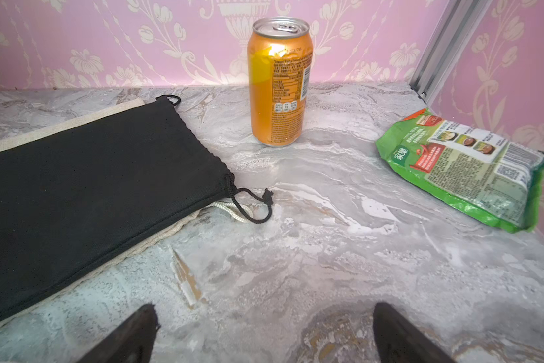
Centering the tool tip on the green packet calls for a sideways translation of 21.6 centimeters right.
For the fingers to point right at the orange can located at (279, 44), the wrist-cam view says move up.
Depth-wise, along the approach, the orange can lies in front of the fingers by 16.6 centimeters.
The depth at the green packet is 22.5 centimeters.
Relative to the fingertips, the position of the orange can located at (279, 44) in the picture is higher.
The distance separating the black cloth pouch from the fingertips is 22.5 centimeters.
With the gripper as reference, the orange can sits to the right.
